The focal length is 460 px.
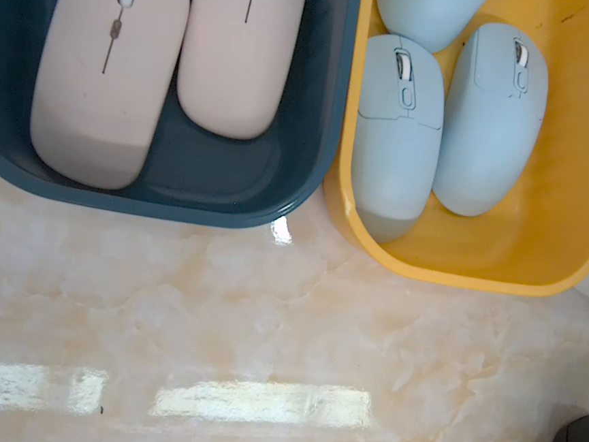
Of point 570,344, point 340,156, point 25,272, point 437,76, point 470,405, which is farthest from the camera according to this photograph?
point 570,344

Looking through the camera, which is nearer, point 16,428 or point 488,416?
point 16,428

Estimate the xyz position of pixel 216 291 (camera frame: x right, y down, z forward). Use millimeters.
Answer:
(-45, 40, 266)

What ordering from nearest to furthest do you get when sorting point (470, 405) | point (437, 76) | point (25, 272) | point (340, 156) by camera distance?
point (340, 156)
point (25, 272)
point (437, 76)
point (470, 405)

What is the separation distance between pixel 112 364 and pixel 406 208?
0.186 metres

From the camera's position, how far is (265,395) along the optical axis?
26.8 centimetres

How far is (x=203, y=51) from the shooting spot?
249 millimetres

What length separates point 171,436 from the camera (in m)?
0.255

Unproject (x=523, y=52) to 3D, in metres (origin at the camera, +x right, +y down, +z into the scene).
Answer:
(0.136, -0.092, 0.285)

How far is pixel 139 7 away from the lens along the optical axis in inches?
9.13

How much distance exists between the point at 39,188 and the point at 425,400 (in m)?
0.249

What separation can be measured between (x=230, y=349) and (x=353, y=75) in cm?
15.5

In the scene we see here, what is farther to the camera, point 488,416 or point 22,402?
point 488,416

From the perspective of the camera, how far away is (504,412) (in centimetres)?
30.5

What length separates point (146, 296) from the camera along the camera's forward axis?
0.257 meters

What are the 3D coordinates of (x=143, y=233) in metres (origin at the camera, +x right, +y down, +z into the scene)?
(-0.085, 0.008, 0.260)

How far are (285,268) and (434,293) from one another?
0.101 m

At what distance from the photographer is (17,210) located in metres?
0.246

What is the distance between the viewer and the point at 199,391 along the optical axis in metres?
0.260

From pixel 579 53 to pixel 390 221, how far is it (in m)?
0.158

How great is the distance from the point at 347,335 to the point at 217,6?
0.187m

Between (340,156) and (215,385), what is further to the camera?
(215,385)

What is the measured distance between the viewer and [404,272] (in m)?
0.224
